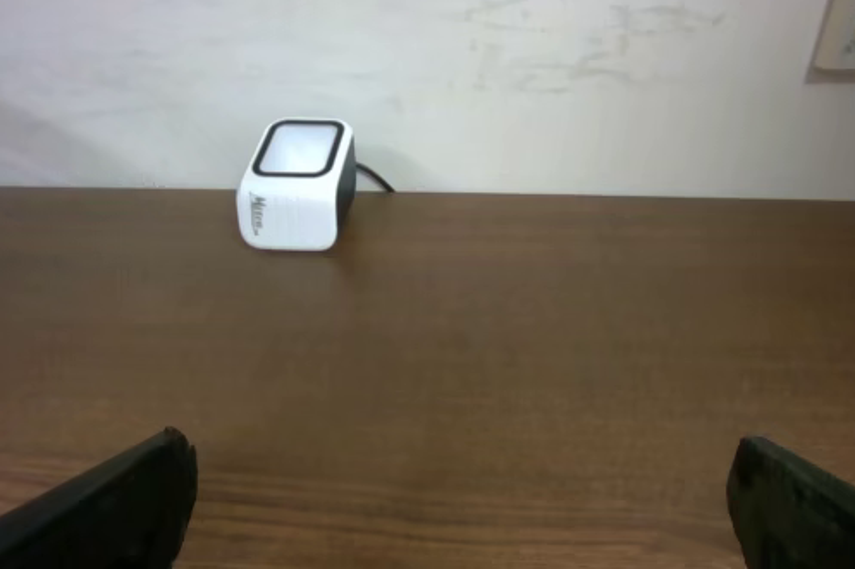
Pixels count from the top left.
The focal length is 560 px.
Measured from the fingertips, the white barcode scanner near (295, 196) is 17 inches away.
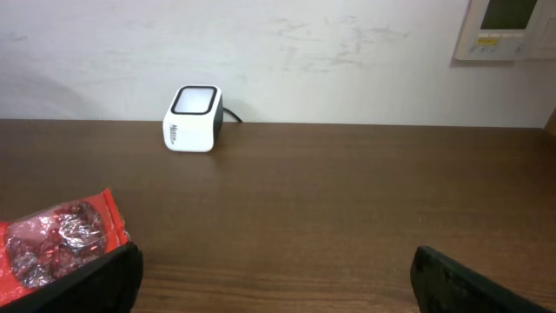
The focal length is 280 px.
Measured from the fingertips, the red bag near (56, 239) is 11 inches away.
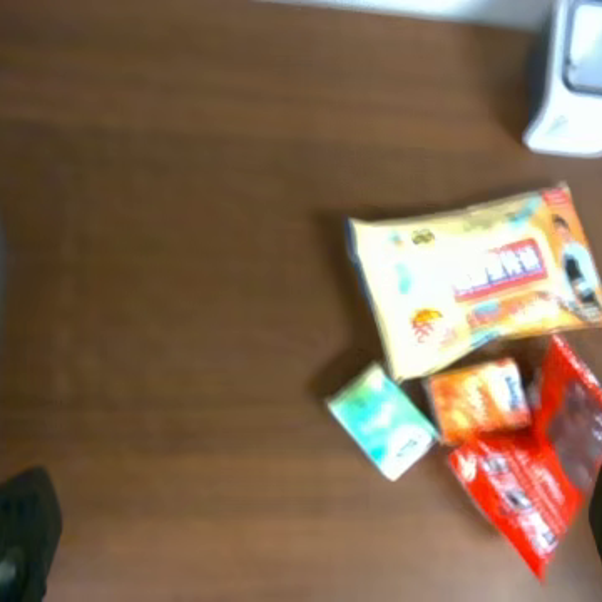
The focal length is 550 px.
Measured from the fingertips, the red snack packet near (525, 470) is 14 inches away.
